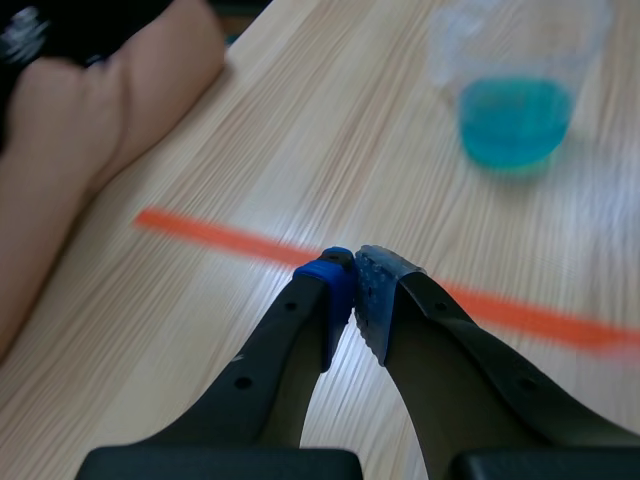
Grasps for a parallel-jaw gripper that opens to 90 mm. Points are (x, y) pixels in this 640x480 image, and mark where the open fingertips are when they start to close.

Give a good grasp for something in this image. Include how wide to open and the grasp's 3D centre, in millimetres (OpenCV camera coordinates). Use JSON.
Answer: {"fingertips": [[445, 102], [571, 126]], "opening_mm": 85, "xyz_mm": [126, -93, 271]}

